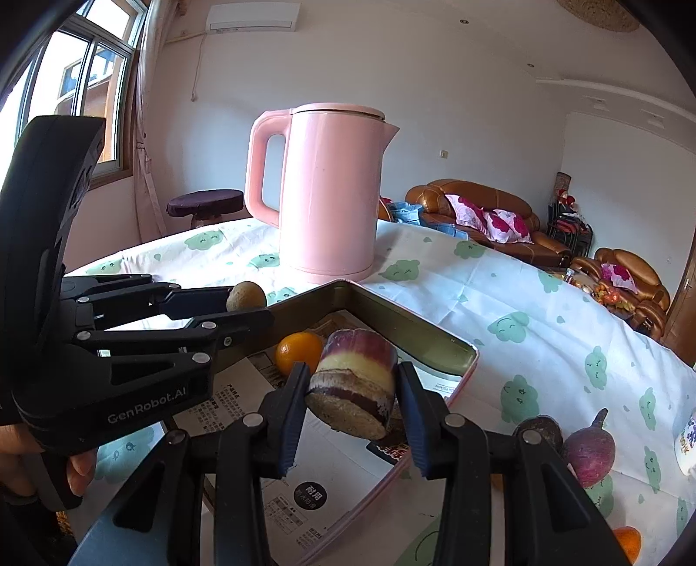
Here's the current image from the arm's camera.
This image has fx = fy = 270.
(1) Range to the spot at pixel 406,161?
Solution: 2415 millimetres
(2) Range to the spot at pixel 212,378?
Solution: 90 millimetres
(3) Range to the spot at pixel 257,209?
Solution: 351 millimetres
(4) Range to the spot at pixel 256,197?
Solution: 343 millimetres
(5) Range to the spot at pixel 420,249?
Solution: 397 millimetres
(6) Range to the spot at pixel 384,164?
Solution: 2372 millimetres
